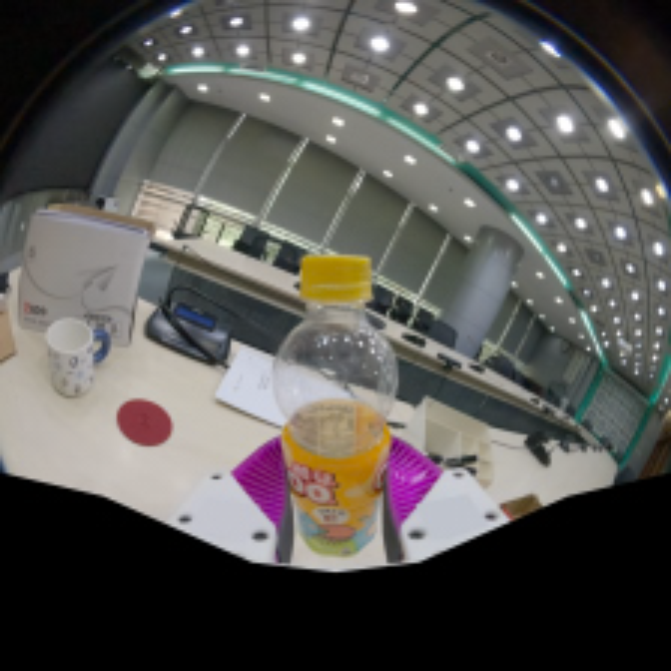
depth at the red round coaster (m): 0.281
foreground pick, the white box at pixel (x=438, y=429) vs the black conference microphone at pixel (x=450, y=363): white box
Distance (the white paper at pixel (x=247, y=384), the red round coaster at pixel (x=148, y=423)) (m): 0.228
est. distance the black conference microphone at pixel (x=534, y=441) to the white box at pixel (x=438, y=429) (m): 0.884
